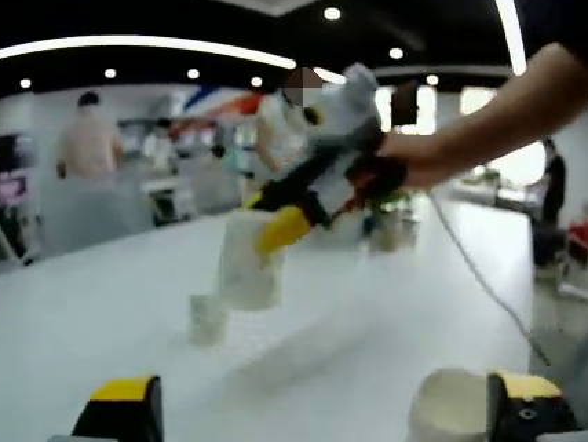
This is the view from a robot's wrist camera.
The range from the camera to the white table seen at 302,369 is 0.35 m.
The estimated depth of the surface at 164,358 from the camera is 0.36 m.
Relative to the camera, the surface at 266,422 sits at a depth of 0.26 m.
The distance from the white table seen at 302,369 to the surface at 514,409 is 0.33 m.
